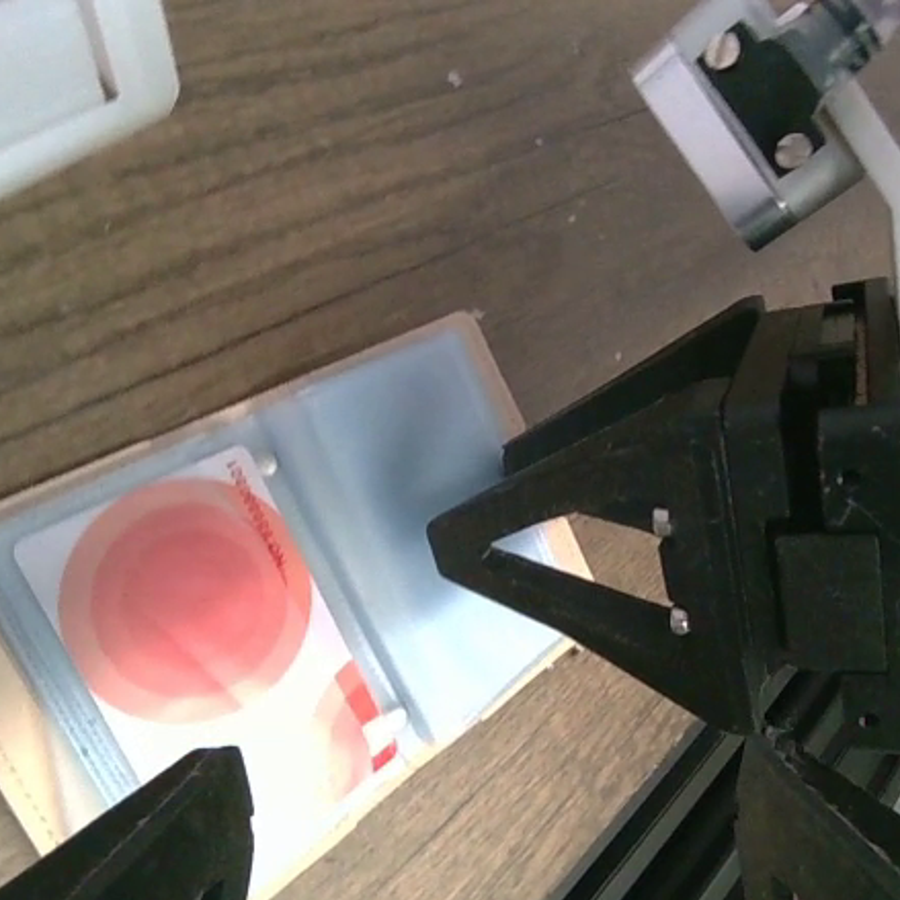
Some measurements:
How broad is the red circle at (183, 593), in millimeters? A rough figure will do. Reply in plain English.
Around 52 mm across.
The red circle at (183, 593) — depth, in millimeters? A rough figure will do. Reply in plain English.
The red circle at (183, 593) sits about 176 mm away.
